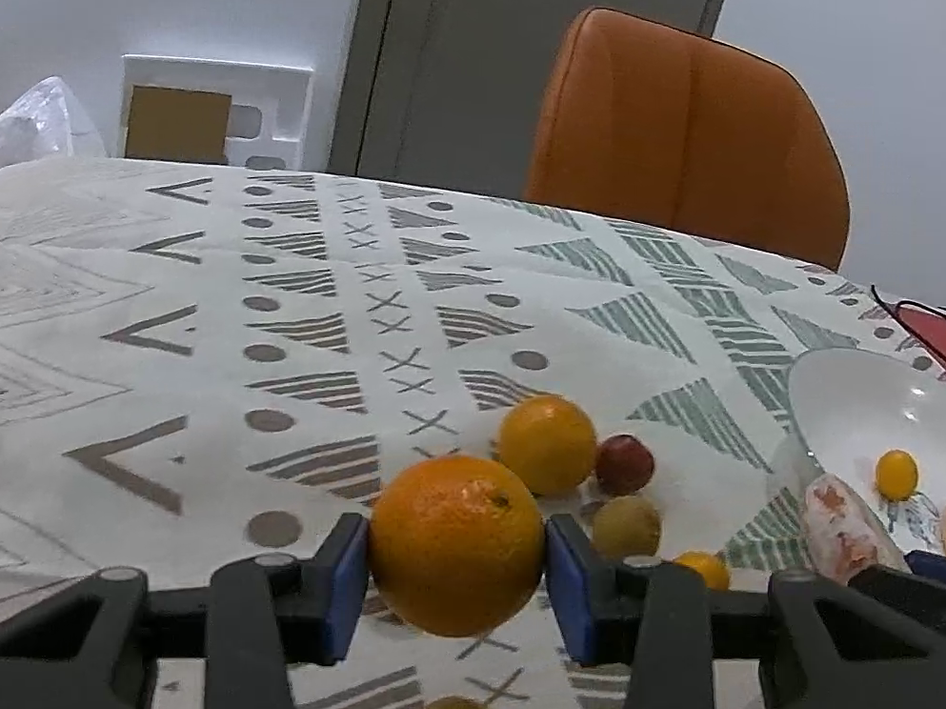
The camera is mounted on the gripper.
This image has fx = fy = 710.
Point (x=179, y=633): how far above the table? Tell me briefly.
Measured up from the table, point (x=179, y=633) is at 9 centimeters.
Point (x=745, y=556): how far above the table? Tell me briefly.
Measured up from the table, point (x=745, y=556) is at 0 centimeters.
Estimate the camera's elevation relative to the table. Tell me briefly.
The camera is 18 centimeters above the table.
